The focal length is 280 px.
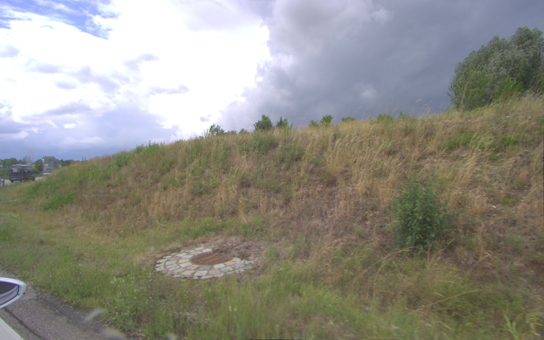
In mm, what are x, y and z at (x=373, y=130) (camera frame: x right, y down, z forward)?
(3081, -1303, 8495)

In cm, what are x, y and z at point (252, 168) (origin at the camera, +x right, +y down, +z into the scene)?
(-64, -21, 903)

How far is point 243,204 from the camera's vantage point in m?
7.49

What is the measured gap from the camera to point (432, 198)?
14.7 ft

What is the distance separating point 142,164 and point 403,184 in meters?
12.3

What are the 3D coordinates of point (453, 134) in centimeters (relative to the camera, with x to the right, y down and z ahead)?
(458, -100, 704)

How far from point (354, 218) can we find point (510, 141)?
382 centimetres

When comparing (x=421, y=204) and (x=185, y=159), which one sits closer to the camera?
(x=421, y=204)

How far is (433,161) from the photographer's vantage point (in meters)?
6.48

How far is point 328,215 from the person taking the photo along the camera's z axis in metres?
6.18

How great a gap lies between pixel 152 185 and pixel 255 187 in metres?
5.06

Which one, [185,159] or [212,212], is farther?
[185,159]

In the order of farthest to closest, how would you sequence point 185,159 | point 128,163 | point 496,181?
point 128,163, point 185,159, point 496,181

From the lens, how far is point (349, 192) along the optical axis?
21.5ft

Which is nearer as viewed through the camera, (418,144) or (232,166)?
(418,144)

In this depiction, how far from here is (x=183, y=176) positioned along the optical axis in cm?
1039

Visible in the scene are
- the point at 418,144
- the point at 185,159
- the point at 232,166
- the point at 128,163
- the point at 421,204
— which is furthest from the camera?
the point at 128,163

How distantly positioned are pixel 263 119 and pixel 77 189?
39130 millimetres

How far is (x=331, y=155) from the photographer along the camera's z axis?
809 centimetres

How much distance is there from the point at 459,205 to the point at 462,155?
1774 millimetres

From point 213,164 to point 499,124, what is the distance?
8.59m

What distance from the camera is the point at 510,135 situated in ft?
20.3

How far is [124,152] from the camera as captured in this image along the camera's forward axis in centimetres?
1738
